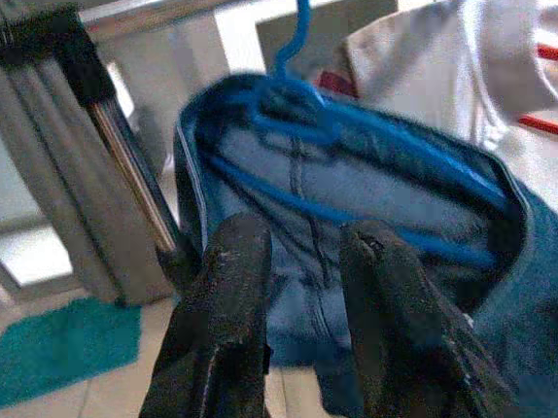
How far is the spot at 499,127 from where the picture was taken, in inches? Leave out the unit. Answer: 12.4
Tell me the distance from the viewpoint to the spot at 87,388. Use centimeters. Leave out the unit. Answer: 103.8
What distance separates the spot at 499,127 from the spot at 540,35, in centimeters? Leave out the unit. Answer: 7.0
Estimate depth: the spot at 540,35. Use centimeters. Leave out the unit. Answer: 27.3
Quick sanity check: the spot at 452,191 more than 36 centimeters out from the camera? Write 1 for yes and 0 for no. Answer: 0
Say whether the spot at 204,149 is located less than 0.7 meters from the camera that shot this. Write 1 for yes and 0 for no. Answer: 1
